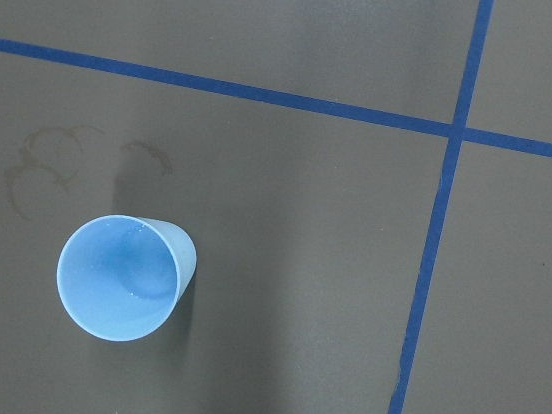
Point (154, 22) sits 35.3 centimetres from the camera.
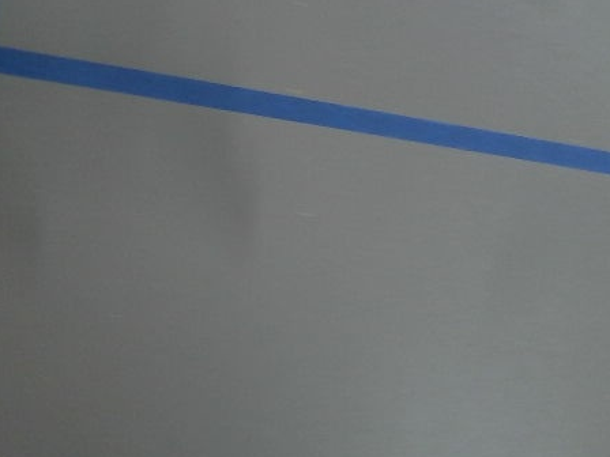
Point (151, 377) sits 23.5 centimetres from the camera.
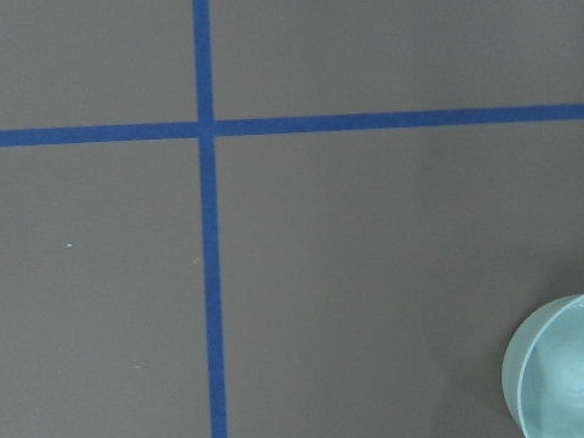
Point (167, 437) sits 34.3 centimetres from the camera.
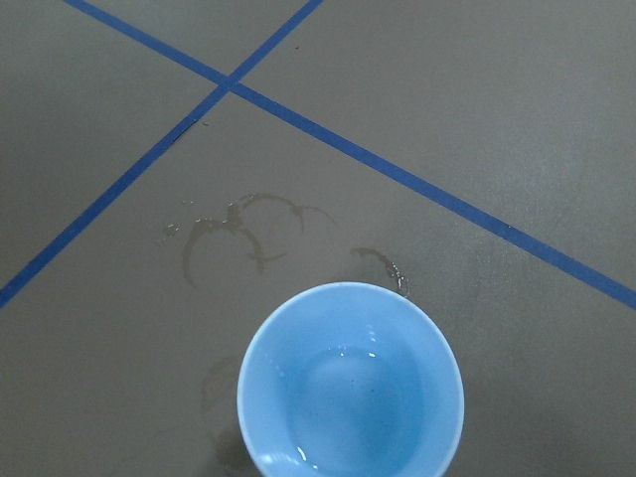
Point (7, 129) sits 32.8 centimetres from the camera.
